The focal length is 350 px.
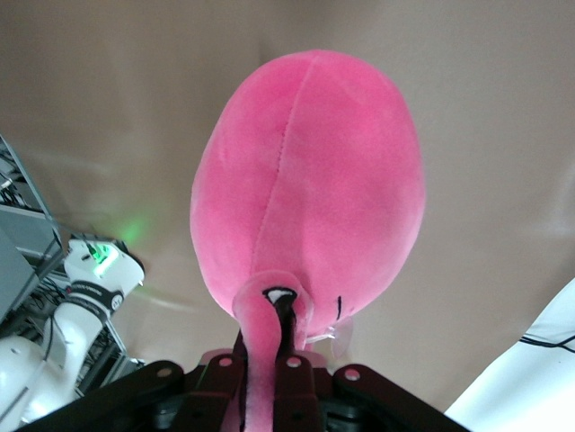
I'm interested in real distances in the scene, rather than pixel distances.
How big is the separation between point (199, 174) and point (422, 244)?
1.923 feet

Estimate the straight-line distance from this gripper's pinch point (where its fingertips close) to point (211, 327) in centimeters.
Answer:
99.7

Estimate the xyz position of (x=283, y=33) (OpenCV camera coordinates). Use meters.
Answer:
(-0.009, -0.258, 0.481)

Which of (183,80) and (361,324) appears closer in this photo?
(183,80)

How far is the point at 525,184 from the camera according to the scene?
0.546 m

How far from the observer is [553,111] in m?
0.466

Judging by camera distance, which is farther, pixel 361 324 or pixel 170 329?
pixel 170 329

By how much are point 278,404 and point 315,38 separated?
1.596 feet

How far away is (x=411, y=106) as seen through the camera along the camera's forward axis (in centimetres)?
50.7

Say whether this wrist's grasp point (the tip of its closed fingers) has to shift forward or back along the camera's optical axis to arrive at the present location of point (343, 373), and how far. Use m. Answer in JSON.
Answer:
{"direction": "back", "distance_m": 0.053}

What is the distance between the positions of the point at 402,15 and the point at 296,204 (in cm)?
39.2

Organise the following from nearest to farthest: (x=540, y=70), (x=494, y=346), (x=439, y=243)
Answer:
(x=540, y=70), (x=439, y=243), (x=494, y=346)

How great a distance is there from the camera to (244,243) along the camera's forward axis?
0.159 meters

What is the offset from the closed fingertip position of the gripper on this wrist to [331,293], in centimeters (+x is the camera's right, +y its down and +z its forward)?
(3.0, -2.7, 0.4)

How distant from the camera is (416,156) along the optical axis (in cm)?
18.5

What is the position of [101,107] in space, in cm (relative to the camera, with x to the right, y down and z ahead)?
(-35.1, -20.8, 64.2)

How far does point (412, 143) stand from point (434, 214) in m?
0.484

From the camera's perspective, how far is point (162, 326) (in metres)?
1.174

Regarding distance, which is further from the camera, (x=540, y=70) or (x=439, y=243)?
(x=439, y=243)

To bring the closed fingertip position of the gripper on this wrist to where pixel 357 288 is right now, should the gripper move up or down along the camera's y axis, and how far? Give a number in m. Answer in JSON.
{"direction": "up", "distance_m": 0.028}

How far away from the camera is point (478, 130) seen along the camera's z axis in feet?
1.668

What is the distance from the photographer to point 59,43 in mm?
576

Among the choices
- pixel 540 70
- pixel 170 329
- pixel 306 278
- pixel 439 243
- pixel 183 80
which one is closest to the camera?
pixel 306 278

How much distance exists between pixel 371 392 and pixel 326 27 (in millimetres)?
473

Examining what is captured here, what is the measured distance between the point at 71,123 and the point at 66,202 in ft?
0.828

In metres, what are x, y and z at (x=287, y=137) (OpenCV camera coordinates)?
(-0.001, -0.039, 0.165)

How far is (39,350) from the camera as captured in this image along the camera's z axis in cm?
71.0
